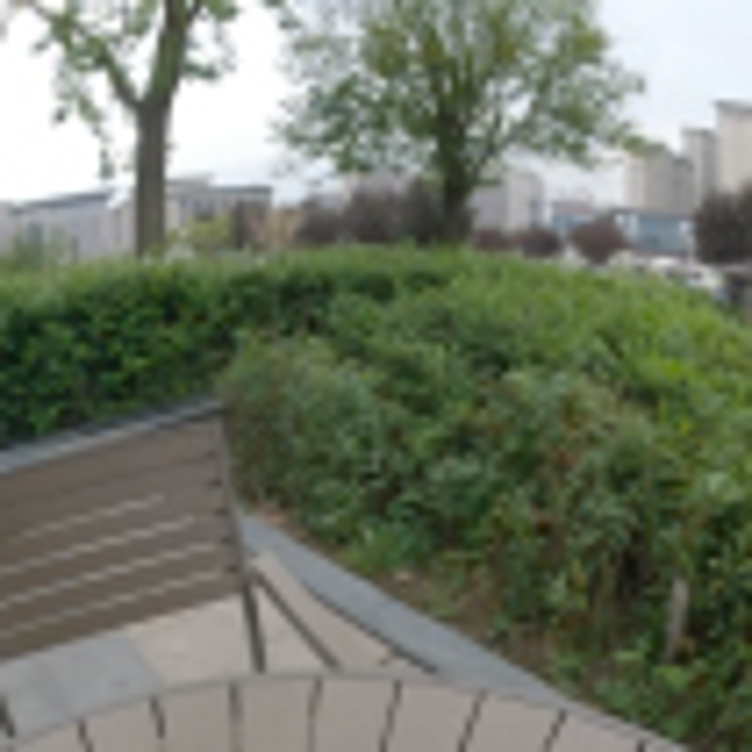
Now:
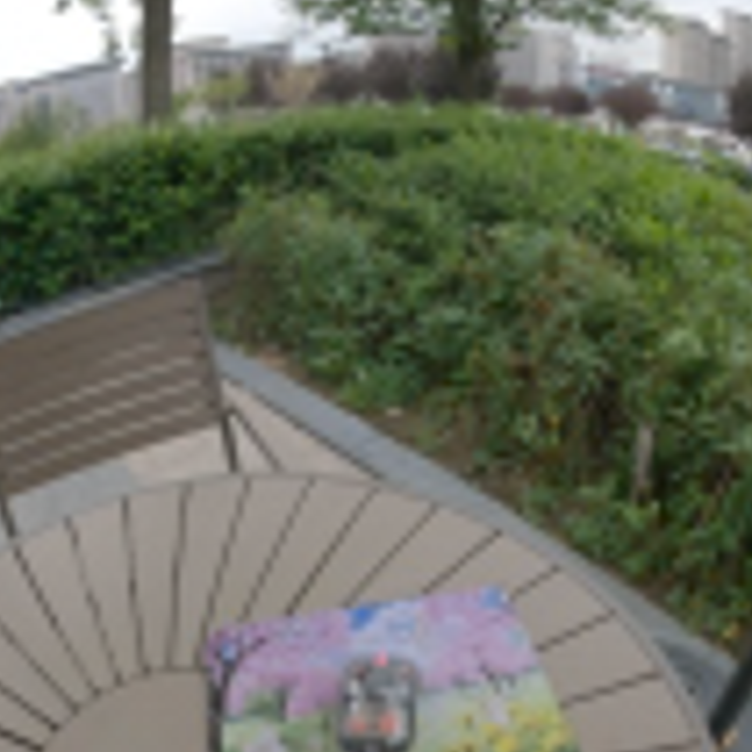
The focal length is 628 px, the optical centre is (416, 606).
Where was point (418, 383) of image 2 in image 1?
[428, 542]
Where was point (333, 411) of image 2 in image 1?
[340, 575]
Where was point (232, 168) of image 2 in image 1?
[225, 310]
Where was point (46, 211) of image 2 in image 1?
[38, 340]
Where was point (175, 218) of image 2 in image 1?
[169, 359]
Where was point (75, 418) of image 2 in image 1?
[73, 577]
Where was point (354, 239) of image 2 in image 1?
[359, 388]
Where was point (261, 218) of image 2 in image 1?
[259, 363]
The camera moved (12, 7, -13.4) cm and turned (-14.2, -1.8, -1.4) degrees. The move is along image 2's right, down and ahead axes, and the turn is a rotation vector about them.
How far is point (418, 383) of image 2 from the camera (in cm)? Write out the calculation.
Match in image 1: (428, 542)
Lens distortion: too large to triangulate
Estimated depth ≈ 226.2 cm
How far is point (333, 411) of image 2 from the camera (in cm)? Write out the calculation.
Match in image 1: (340, 575)
Lens distortion: too large to triangulate
Estimated depth ≈ 234.9 cm
